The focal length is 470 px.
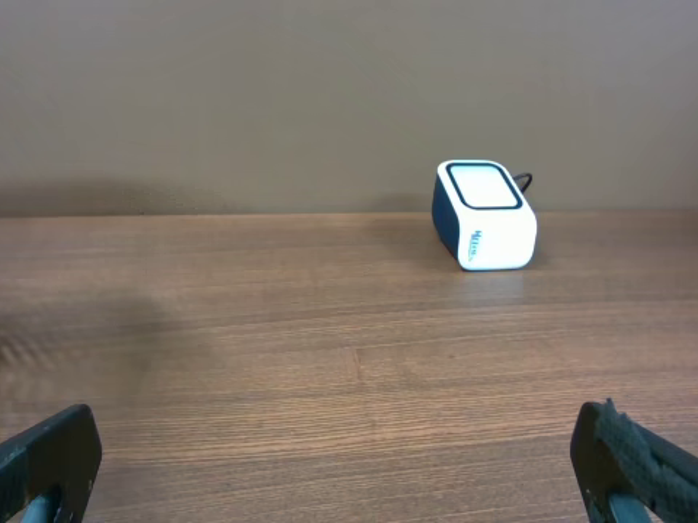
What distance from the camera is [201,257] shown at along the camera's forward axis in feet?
1.680

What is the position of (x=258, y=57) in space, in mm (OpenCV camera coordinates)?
(-105, -234, 538)

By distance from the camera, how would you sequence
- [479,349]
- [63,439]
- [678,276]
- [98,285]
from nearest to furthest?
[63,439], [479,349], [98,285], [678,276]

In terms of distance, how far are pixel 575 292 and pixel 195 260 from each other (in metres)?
0.401

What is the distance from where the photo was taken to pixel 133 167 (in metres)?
0.577

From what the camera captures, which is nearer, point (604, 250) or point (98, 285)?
point (98, 285)

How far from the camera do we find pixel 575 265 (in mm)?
545

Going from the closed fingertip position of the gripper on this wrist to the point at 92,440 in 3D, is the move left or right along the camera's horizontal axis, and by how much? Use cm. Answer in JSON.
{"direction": "left", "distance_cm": 4.9}

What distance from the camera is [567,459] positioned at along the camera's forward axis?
0.308 metres

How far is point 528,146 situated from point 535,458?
0.456 metres

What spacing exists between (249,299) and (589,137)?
513mm

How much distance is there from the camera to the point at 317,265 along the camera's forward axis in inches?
20.11

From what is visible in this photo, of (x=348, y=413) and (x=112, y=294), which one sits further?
(x=112, y=294)

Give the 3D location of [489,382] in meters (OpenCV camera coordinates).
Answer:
(0.108, 0.094, 0.366)

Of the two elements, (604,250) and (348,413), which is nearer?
(348,413)

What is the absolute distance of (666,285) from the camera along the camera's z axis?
20.33 inches

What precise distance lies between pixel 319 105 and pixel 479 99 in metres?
0.204

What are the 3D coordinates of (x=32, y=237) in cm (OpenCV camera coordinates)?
(-36.4, -2.8, 53.0)

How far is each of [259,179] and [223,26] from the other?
0.181 metres

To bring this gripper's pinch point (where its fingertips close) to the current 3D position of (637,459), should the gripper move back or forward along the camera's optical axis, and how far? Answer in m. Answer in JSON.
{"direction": "back", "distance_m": 0.019}

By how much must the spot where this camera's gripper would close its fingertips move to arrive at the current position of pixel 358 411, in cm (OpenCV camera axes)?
(1.0, 7.2, 23.8)

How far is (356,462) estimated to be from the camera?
296mm

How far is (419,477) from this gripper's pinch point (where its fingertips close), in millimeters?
223

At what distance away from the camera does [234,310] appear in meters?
0.431

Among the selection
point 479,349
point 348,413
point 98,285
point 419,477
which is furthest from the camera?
point 98,285

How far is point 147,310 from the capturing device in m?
0.421

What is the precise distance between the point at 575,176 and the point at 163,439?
625 millimetres
